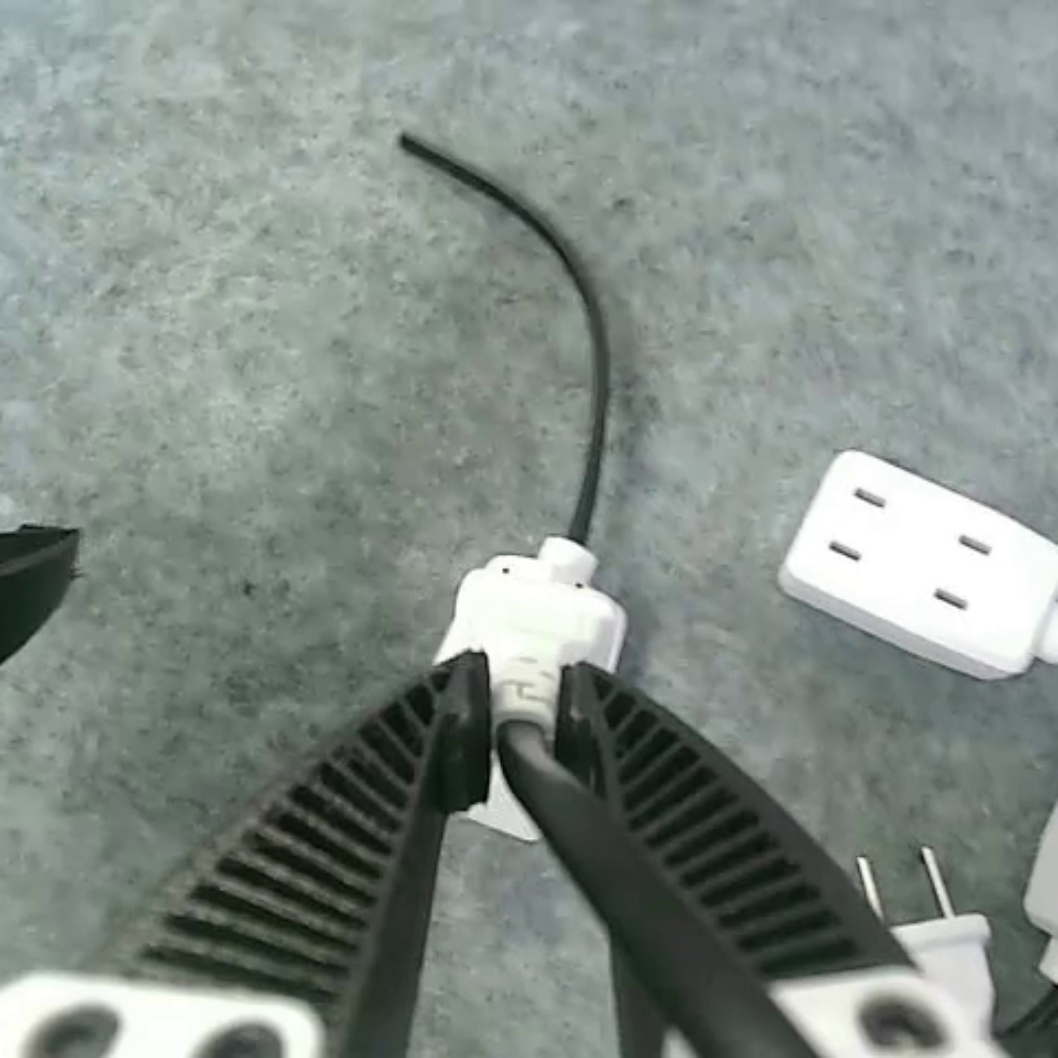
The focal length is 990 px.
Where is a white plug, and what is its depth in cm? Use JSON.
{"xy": [898, 556], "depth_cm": 19.2}
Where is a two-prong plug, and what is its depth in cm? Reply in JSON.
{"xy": [948, 946], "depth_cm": 17.8}
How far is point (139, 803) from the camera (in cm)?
20.8
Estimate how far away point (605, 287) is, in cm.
23.4
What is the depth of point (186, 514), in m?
0.225
